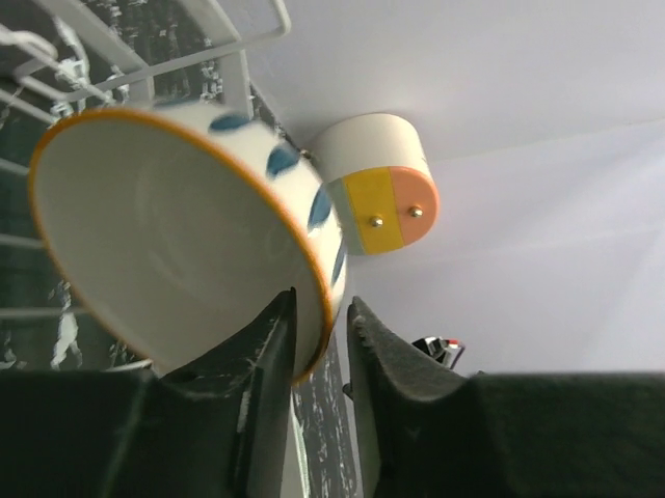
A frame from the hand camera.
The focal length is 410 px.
### Taking depth into account, what's the distance between pixel <404, 228> and pixel <635, 118> (m)? Tell me briefly.
Pixel <404, 228> and pixel <635, 118> sit about 0.596 metres from each other.

### How far from pixel <430, 209> is pixel <569, 119> (m)? Answer in a sentence.
The segment joining pixel <569, 119> and pixel <430, 209> has a length of 0.403 metres.

### For this image, determine the depth of pixel <245, 356>. Give it in m. Tell me briefly.
The image puts pixel <245, 356> at a depth of 0.088 metres.

### From this vantage point, how far off is pixel <404, 228> (m)? Answer in a sentence.
Relative to the camera, pixel <404, 228> sits at a depth of 0.788 metres.

### Need to know if pixel <635, 118> is further from the camera than pixel <136, 260>. Return a boolean.
True

